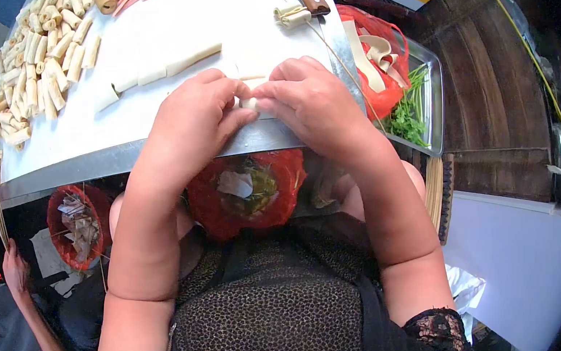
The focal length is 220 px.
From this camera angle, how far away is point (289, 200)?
0.527 m

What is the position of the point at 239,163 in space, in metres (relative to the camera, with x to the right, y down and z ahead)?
(-0.103, -0.031, 0.554)

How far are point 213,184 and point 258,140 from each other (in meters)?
0.299

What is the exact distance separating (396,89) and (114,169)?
0.635 m

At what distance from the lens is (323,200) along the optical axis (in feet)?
2.323

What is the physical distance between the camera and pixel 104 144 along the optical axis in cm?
22.5

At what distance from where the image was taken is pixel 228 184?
53.1cm

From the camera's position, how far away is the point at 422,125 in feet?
1.766

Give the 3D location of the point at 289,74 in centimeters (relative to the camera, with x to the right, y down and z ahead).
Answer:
(1.1, -10.3, 21.2)

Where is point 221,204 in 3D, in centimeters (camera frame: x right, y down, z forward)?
(-14.4, 7.2, 53.1)

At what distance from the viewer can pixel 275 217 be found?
1.749ft

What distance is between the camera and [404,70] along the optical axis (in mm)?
484

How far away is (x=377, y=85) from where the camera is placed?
0.467 m

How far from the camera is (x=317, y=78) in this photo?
0.199 m
